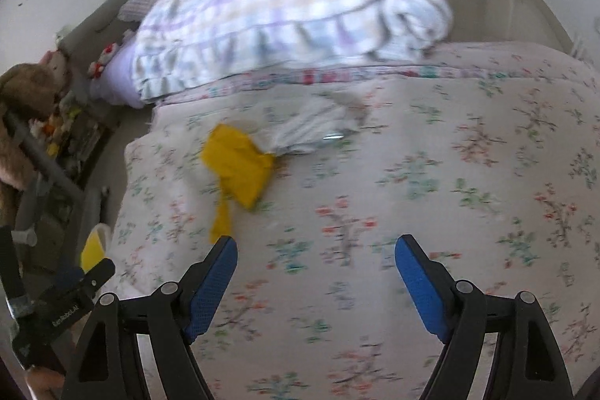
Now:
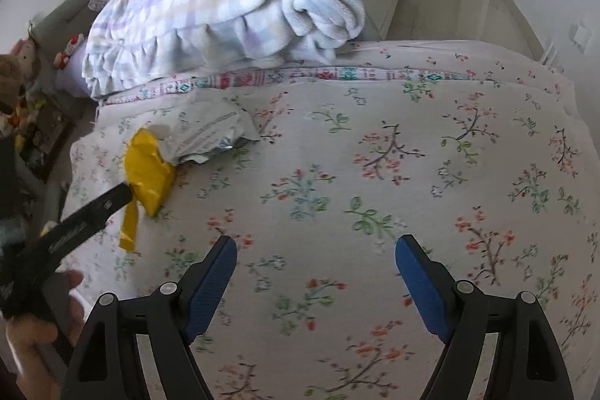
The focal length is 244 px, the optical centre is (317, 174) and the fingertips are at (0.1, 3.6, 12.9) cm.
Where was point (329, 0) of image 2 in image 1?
[428, 6]
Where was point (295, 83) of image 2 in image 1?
[386, 80]
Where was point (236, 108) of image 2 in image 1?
[333, 102]
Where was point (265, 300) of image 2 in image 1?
[392, 277]
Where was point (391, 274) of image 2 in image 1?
[494, 242]
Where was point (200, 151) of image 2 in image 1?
[308, 141]
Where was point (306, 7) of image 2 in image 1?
[408, 12]
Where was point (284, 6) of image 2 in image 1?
[387, 9]
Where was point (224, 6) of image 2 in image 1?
[318, 5]
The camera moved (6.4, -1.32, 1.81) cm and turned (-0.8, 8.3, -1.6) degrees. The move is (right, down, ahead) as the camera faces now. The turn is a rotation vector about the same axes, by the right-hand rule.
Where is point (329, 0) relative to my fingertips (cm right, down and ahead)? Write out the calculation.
In image 1: (428, 6)
Lens distortion: too large to triangulate
Estimated depth ≈ 13.6 cm
Right of the camera ≈ 0.9 cm
Down from the camera ≈ -12.0 cm
From the fingertips = (right, down, depth) - fingertips = (0.9, -12.0, 13.6) - (0.1, 3.6, 12.9) = (0.8, -15.6, 0.7) cm
Between the fingers? no
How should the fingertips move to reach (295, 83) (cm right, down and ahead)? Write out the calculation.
In image 1: (386, 80)
Lens distortion: too large to triangulate
Estimated depth ≈ 23.2 cm
Right of the camera ≈ -2.2 cm
Down from the camera ≈ -9.2 cm
From the fingertips = (right, down, depth) - fingertips = (-2.2, -9.2, 23.2) - (0.1, 3.6, 12.9) = (-2.3, -12.8, 10.3) cm
Between the fingers? no
